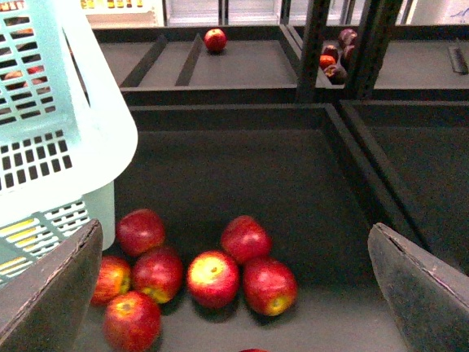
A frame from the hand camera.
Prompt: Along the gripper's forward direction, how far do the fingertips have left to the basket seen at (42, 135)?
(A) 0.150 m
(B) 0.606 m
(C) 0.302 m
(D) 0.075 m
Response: (C)

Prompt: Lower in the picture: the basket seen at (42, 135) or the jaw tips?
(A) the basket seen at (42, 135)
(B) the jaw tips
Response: (B)

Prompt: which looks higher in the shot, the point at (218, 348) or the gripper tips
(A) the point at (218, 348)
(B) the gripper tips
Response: (B)

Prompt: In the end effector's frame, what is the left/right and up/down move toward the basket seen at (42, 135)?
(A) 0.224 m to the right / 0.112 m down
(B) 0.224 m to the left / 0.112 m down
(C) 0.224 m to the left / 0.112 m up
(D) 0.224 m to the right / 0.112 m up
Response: (B)

